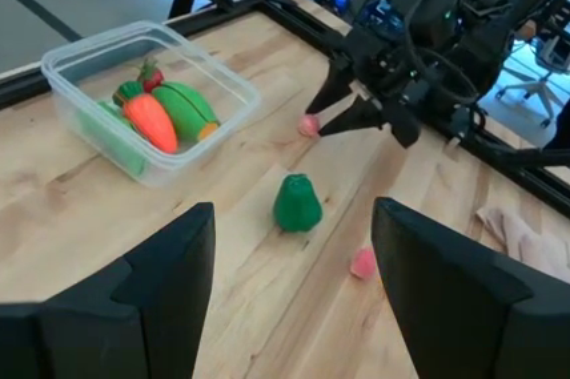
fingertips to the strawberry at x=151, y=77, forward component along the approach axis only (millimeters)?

Only counting the approach direction, the strawberry at x=151, y=77 is forward of the fingertip plane by 388 mm.

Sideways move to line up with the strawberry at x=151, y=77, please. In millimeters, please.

The horizontal offset in the image from the tool tip to the strawberry at x=151, y=77 is 125 mm left.

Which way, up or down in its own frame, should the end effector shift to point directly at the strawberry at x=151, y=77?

For pointing at the strawberry at x=151, y=77, the required vertical shift in gripper coordinates is down.

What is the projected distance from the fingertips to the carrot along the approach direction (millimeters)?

Counting only the direction the gripper points, the carrot is ahead of the jaw tips by 320 mm.

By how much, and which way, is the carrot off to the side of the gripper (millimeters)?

Measured sideways from the fingers, the position of the carrot is 117 mm left.

